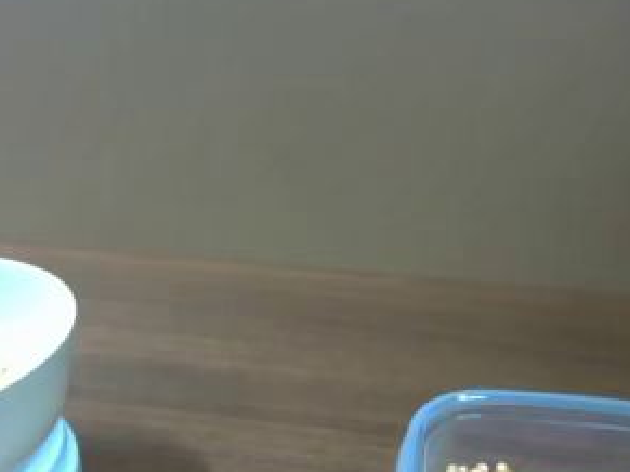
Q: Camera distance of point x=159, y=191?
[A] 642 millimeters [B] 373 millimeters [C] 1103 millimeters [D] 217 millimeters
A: [A]
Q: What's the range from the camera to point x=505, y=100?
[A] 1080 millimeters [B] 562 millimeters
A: [B]
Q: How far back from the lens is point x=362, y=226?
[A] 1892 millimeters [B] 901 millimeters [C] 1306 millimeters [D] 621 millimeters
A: [D]
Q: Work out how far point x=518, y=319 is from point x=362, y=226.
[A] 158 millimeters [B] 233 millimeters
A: [A]
